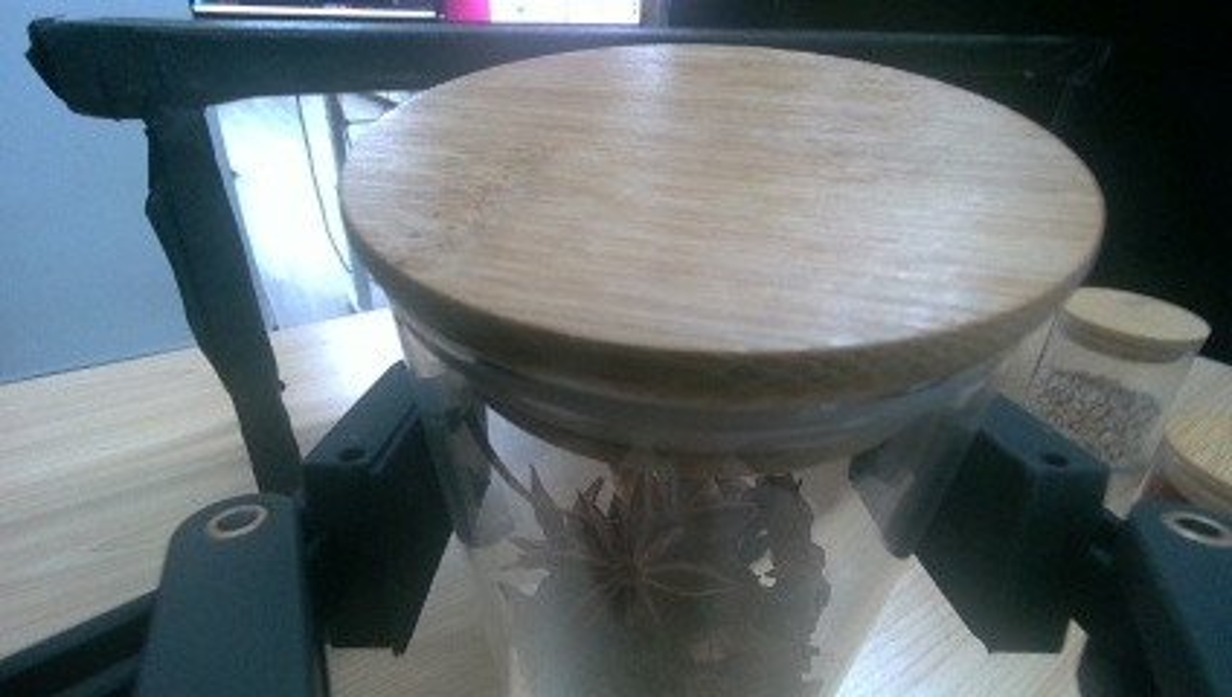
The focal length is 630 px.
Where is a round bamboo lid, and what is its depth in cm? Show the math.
Position in the image: (695, 225)
Edge pixels: (350, 226), (1099, 226)
Size in pixels = 1099 − 350 = 749 px
Physical size ≈ 7.1 cm
Depth = focal length × physical size / size in pixels = 630 × 7.1 / 749 = 6.0 cm
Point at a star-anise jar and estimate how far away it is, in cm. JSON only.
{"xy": [722, 251], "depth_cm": 5.7}
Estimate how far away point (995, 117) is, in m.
0.081
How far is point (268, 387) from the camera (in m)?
0.236
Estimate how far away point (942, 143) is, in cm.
7.4
